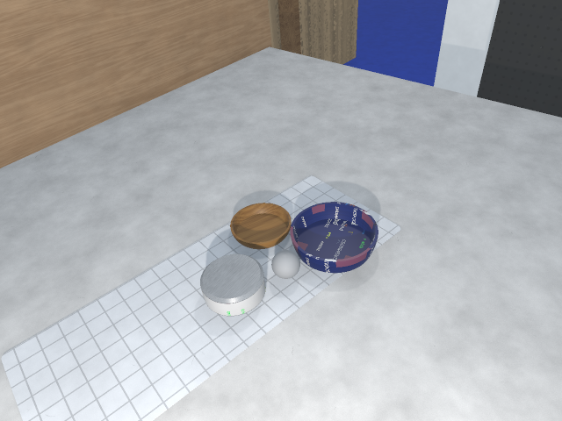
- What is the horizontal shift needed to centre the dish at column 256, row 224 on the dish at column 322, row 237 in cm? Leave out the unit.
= 11.6
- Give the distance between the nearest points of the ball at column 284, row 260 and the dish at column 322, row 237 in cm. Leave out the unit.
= 0.7
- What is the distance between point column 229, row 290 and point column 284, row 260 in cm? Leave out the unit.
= 8.4
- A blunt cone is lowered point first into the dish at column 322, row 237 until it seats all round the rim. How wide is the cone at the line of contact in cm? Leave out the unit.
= 12.0
